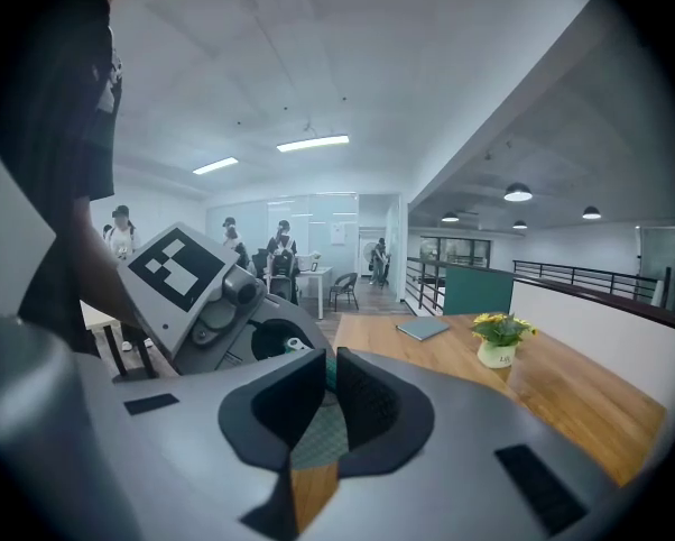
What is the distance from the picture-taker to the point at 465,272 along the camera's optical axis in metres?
1.171

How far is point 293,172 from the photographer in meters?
3.488

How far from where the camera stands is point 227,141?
2.350 m

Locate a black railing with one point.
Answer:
[600, 274]

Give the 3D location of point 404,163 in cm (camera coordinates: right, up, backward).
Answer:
(145.4, 228.7, -315.1)

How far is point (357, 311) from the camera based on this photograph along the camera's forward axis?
3.166m

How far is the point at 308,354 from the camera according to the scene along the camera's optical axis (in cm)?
9.7

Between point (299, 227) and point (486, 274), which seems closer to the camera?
point (486, 274)

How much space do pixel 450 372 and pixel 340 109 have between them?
119.94 inches

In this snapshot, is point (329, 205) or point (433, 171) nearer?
point (433, 171)

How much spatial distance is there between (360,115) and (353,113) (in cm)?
10.5

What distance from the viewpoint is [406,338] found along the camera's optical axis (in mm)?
671

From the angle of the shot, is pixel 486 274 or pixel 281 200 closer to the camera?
pixel 486 274

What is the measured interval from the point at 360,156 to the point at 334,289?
2.785 m

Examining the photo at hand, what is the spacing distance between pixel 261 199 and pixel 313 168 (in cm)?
140.9

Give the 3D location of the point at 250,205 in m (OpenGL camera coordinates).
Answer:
(-2.079, 1.541, -3.626)

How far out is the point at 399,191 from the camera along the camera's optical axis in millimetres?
3359

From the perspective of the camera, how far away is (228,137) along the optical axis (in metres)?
2.246
